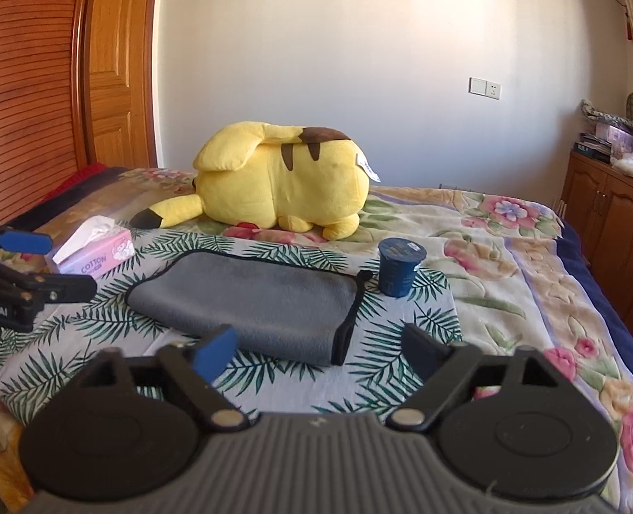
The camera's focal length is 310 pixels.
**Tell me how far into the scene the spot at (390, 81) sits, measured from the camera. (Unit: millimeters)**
1288 millimeters.

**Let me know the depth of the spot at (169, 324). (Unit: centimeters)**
The depth is 33.6 centimeters.

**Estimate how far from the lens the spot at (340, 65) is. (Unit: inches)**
Somewhere near 51.3 inches.

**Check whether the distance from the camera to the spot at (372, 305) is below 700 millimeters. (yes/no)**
yes

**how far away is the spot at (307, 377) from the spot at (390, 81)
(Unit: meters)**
Approximately 1.444 meters.

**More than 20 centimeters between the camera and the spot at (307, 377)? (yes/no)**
yes

